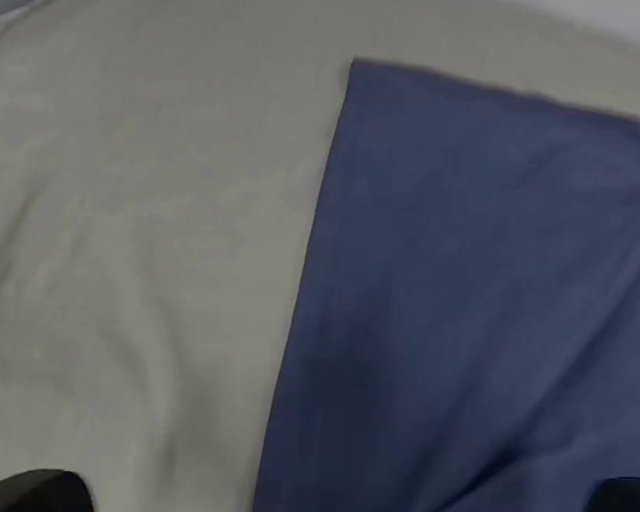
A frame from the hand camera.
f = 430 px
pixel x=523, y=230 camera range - 28.1 centimeters.
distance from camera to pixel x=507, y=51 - 54.0 centimeters.
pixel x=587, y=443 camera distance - 17.8 centimeters.
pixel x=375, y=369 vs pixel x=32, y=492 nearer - Pixel x=32, y=492.
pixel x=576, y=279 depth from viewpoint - 25.3 centimeters.
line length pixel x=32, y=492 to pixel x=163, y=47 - 52.7 centimeters.
